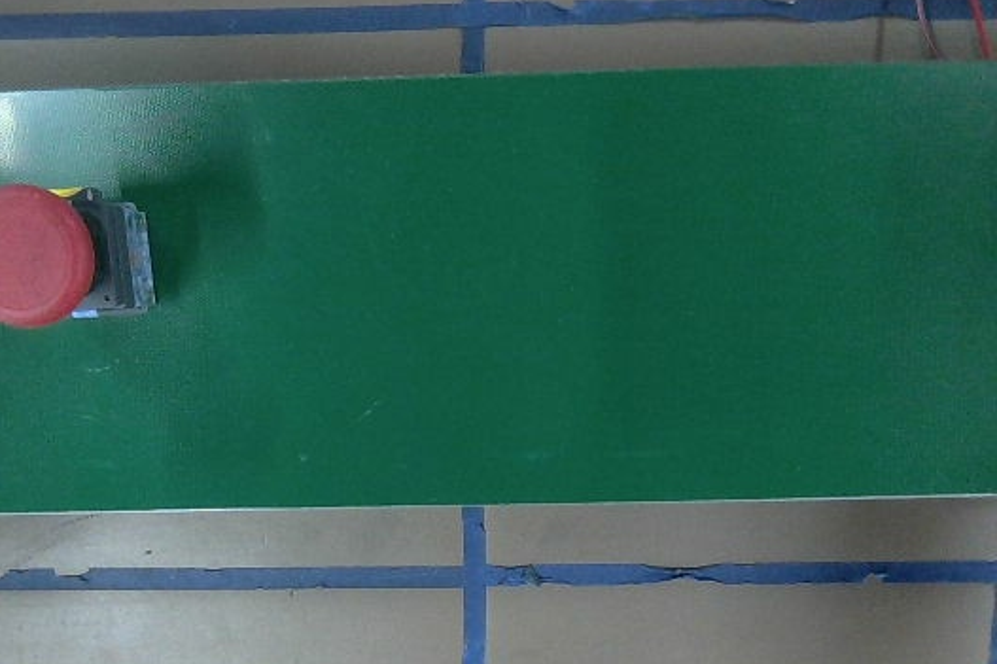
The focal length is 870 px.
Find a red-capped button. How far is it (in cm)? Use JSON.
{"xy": [23, 244], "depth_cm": 24.5}
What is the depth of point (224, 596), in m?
0.40
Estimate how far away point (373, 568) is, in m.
0.40
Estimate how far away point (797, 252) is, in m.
0.31
